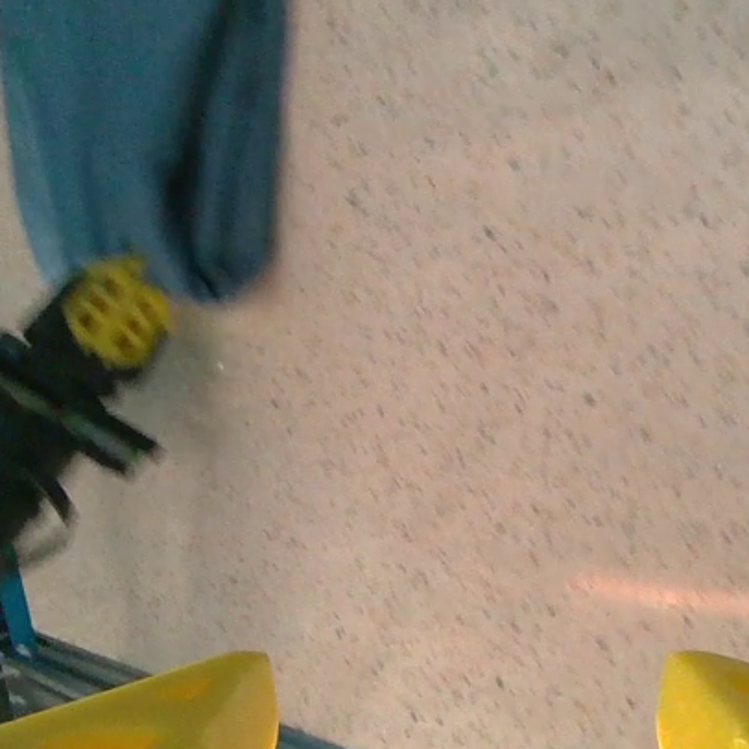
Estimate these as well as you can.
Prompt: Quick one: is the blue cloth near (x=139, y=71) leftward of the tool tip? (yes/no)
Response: yes

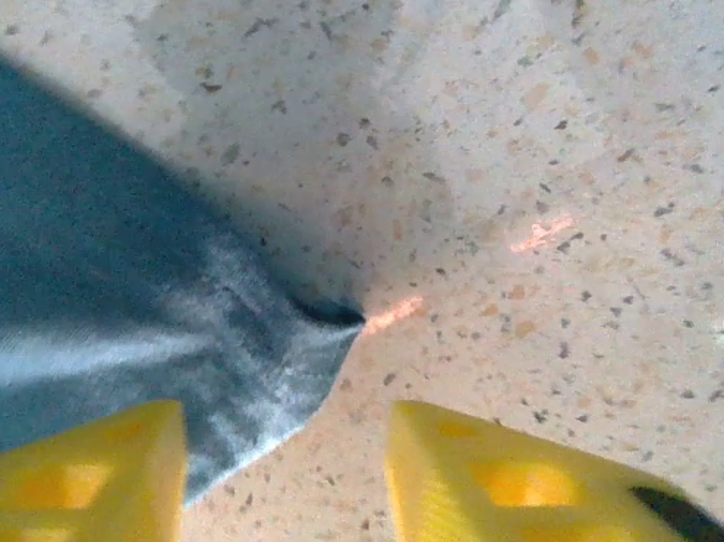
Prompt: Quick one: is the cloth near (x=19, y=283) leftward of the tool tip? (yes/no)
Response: yes

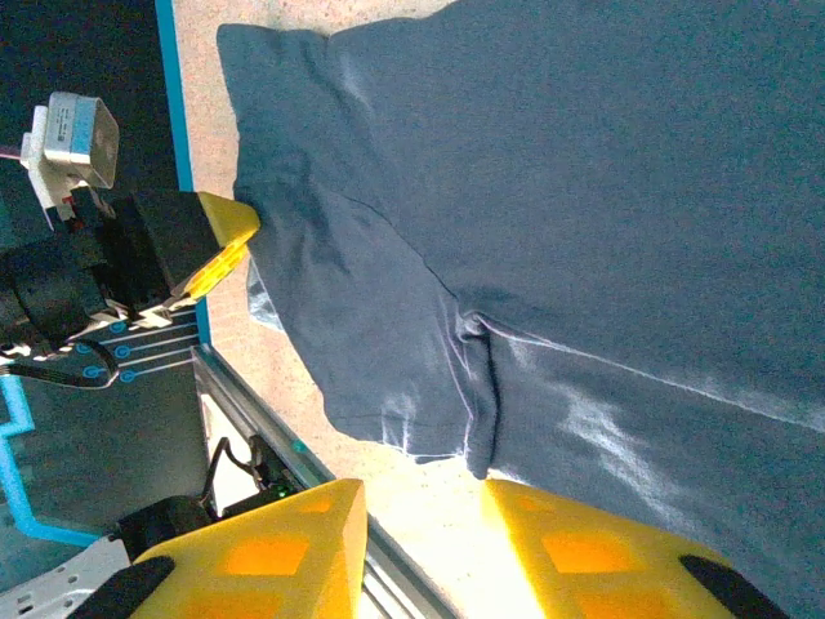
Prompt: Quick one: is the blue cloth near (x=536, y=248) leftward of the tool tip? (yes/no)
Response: no

